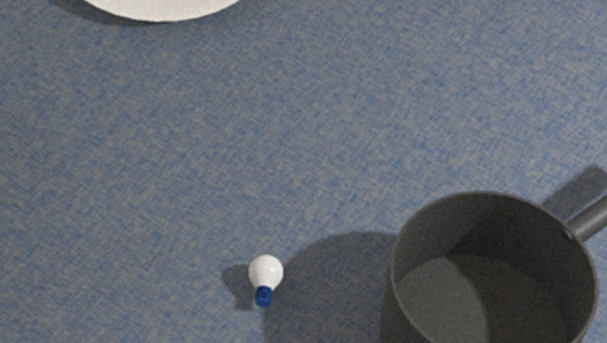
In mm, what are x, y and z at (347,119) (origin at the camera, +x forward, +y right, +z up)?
(1417, 42, 49)

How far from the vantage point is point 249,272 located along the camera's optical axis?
1.285 meters

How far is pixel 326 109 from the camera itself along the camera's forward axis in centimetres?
142.2

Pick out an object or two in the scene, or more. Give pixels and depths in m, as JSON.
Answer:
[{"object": "bulb", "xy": [265, 278], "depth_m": 1.274}]

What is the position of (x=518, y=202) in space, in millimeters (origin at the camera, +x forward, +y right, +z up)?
(1261, 182, -27)

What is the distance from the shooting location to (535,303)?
1306 mm

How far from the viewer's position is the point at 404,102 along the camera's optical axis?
1.435 metres

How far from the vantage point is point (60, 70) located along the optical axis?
56.17 inches

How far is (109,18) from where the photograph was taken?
57.96 inches

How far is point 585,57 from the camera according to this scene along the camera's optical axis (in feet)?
4.880

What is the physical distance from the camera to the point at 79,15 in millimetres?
1471
